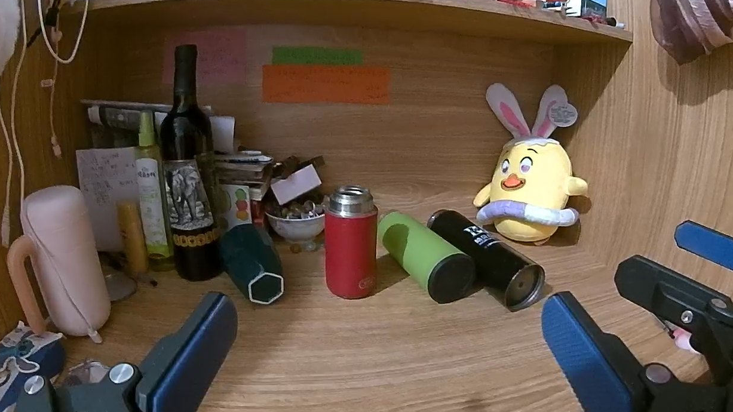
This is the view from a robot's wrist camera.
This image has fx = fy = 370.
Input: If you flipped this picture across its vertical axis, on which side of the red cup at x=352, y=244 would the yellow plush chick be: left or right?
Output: Left
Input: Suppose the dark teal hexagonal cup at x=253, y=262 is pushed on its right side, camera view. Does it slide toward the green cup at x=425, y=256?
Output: No
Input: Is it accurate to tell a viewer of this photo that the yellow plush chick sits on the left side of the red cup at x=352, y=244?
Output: No
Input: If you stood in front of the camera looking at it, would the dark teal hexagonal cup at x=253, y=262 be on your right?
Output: Yes
